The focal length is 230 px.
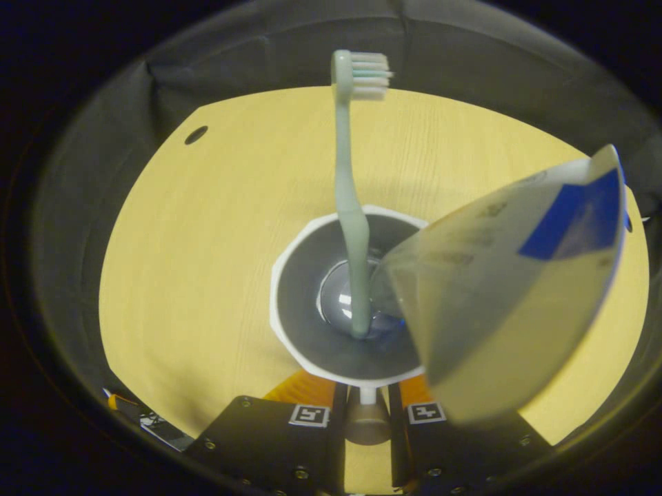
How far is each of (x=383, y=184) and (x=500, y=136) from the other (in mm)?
216

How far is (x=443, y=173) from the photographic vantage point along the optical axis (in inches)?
7.93

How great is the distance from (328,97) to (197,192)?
0.826ft

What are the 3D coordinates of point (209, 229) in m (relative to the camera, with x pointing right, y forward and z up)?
(-0.140, 0.226, 0.025)

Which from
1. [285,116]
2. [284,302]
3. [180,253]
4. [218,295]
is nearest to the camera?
[284,302]

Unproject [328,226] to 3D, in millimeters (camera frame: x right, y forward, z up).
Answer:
(-1, 89, 10)

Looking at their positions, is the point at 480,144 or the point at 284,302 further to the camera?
the point at 480,144

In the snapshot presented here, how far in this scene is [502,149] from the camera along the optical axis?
0.664ft

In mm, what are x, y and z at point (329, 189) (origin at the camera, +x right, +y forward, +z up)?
(-2, 215, 66)

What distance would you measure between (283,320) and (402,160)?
214 millimetres

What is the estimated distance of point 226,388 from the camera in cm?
17.0

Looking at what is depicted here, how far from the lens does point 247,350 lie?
7.06 inches

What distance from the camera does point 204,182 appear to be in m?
0.253

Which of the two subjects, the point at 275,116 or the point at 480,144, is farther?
the point at 275,116

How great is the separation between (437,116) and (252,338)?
1.237ft

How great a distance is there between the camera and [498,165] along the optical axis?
0.195 meters

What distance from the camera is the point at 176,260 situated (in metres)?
0.224

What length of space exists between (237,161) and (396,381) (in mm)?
301

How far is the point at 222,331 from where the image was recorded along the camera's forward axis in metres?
0.189

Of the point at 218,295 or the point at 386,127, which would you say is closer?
the point at 218,295

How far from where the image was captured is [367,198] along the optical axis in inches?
8.07

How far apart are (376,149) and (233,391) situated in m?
0.336

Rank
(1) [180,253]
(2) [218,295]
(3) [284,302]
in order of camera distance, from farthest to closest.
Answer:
(1) [180,253]
(2) [218,295]
(3) [284,302]
